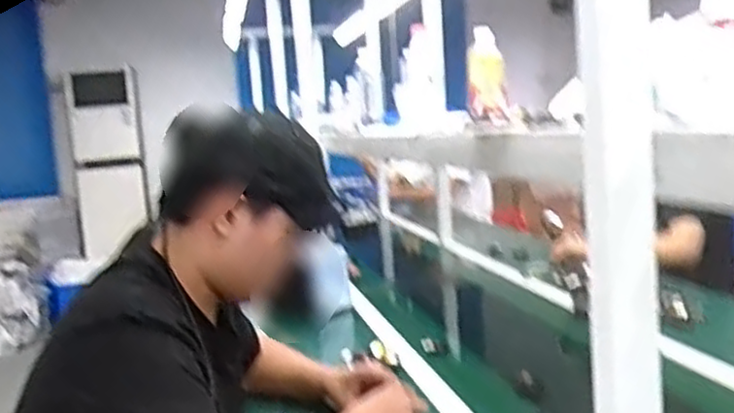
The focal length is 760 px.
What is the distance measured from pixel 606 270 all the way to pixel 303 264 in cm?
101.1

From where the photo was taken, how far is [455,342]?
8.483 ft

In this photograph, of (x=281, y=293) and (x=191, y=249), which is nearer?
(x=191, y=249)

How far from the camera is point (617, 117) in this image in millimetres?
584

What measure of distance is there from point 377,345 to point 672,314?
0.576m

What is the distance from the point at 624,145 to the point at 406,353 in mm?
856

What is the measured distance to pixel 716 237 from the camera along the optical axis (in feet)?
6.705

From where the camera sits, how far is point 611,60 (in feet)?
1.900

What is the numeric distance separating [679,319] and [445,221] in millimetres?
1079

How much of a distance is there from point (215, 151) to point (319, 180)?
210 mm

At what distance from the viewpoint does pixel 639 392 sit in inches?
24.54

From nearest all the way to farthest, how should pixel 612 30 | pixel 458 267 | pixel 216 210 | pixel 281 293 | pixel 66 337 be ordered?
pixel 612 30, pixel 66 337, pixel 216 210, pixel 281 293, pixel 458 267

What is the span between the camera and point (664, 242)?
1896 mm

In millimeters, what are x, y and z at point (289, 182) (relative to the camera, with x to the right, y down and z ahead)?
(-102, -31, 1009)

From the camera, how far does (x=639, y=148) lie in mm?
591

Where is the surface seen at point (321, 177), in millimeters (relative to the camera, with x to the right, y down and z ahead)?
(-61, -39, 1032)

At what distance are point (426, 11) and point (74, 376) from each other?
1.731 metres

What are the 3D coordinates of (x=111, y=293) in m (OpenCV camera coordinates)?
(-0.299, 0.102, 0.895)

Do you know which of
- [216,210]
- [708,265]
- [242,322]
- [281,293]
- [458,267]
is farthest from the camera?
[458,267]

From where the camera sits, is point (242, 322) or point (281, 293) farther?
point (281, 293)

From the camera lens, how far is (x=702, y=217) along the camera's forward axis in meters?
2.008

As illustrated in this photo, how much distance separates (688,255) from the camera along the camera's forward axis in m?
1.907

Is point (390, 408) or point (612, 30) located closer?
point (612, 30)
